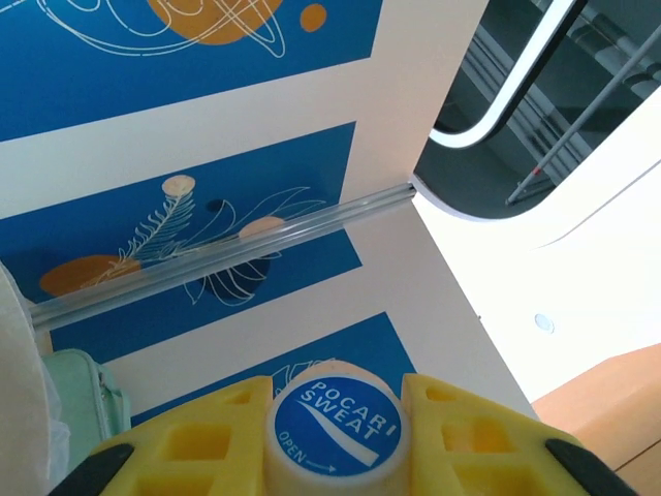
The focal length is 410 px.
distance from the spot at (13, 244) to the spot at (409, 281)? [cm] 71 centimeters.
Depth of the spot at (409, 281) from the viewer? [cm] 89 centimeters.
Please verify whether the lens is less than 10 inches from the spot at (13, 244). No.
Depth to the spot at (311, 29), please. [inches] 20 inches.
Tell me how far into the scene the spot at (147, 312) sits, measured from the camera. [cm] 79 centimeters.
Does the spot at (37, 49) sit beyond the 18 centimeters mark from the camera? Yes.
